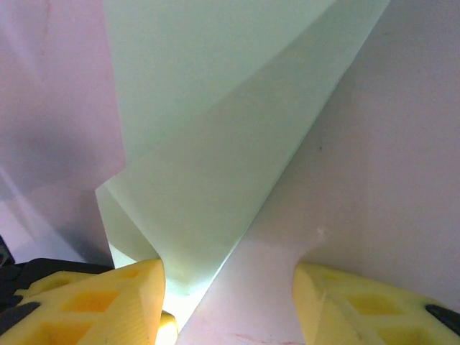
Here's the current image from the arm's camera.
How far to the side of the end effector does the paper @ (192, 195) lie?
I'd say 14 millimeters to the left.
Tell me whether the hand should shift up or down, as the wrist camera sees it, to point at the paper @ (192, 195).
Up in the wrist-cam view.
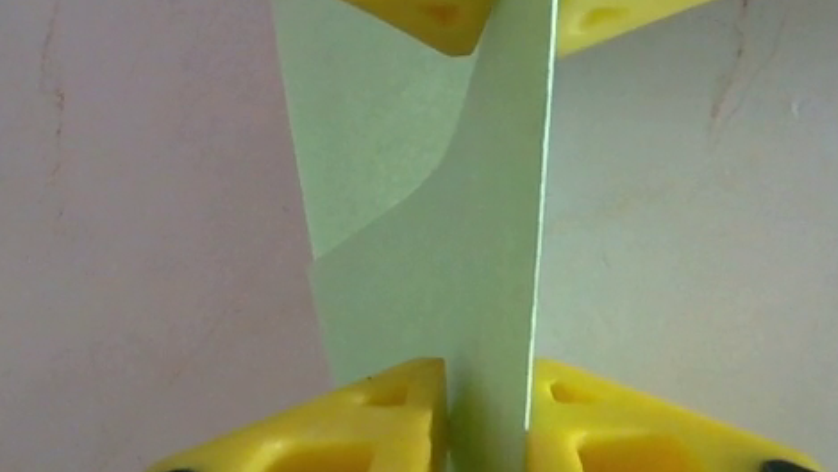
How far to the side of the end effector does the green paper @ (435, 281) lie?
I'd say 7 millimeters to the left.
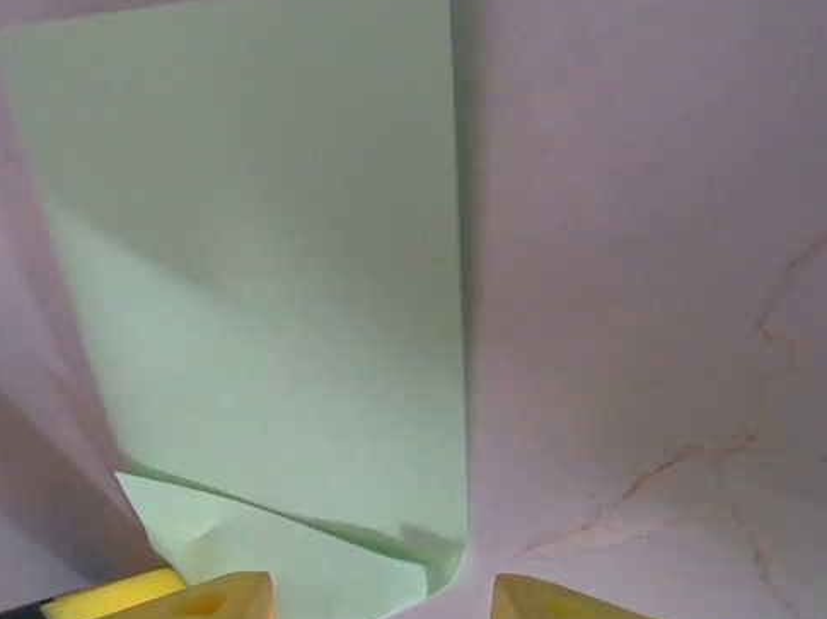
How far to the side of the end effector does the paper @ (242, 157) lie?
I'd say 26 millimeters to the left.
